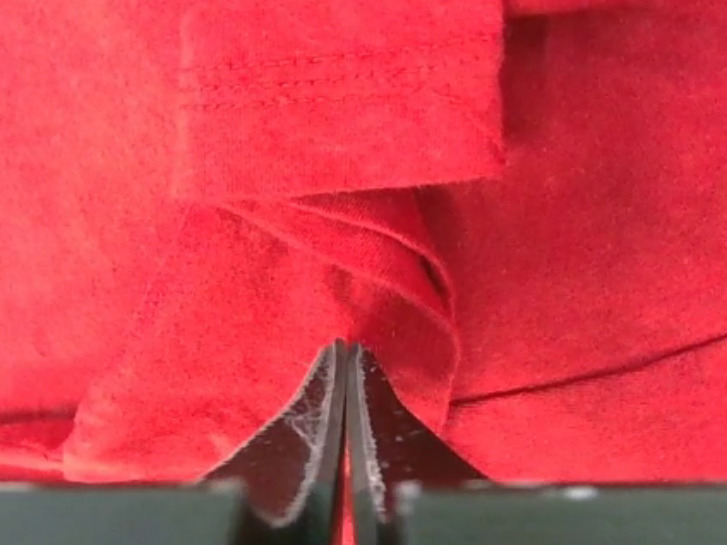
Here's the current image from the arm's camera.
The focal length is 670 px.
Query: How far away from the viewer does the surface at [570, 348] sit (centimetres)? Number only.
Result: 14.1
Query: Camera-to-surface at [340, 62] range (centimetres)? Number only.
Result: 11.6
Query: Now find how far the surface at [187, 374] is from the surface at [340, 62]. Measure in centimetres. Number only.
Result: 8.4
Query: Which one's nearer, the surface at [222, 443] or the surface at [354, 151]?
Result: surface at [354, 151]
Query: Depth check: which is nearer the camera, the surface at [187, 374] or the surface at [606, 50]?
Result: surface at [606, 50]
